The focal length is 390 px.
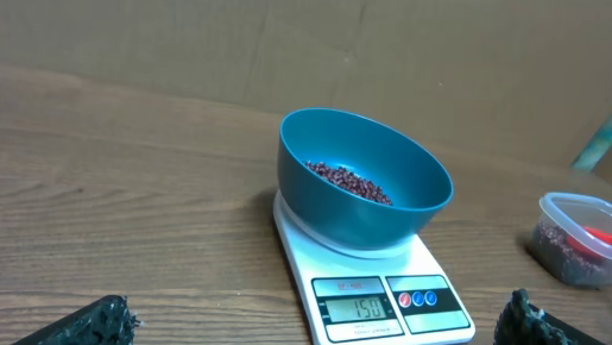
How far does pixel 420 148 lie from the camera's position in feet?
1.329

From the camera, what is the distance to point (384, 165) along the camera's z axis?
437 millimetres

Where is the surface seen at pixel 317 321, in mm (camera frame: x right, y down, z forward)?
(9, 109, 280)

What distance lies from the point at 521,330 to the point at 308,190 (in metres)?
0.226

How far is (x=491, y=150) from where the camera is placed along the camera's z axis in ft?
2.688

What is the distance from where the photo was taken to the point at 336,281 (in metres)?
0.315

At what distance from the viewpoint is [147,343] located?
0.247m

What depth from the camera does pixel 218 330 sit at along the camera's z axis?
26.9cm

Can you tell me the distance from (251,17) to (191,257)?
37.0cm

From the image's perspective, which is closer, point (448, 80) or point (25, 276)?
point (25, 276)

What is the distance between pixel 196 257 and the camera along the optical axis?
321 millimetres

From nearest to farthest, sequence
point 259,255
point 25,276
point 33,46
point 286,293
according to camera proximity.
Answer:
point 25,276 → point 286,293 → point 259,255 → point 33,46

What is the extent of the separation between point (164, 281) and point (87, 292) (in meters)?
0.050

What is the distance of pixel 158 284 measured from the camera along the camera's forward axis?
11.31 inches

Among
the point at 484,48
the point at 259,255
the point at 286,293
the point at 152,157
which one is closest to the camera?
the point at 286,293

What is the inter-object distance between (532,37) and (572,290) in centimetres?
47.0

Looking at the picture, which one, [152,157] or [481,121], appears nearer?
[152,157]

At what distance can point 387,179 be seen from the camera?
43.3 centimetres

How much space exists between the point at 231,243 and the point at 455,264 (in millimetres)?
251

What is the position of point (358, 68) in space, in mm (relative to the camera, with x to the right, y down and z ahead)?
(87, -171, 638)

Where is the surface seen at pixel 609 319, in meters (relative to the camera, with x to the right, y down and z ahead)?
(0.350, 0.169, 0.423)

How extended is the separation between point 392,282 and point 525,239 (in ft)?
0.996

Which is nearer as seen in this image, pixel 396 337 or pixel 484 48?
pixel 396 337
